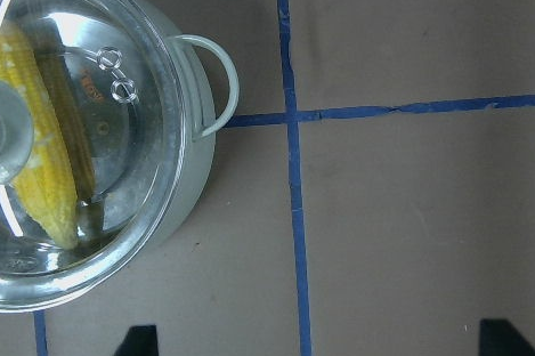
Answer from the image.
Operator: Does the robot need to move its hand up or down, as its camera sees things, to point at the lid seen at (124, 154)?
Robot: Up.
Operator: sideways move needed to align with the lid seen at (124, 154) (millimeters)?
Robot: 139 mm to the left.
Operator: How far is the lid seen at (124, 154) in front of your fingers, counting only the gripper's forward direction (millimeters)?
Robot: Roughly 282 mm.
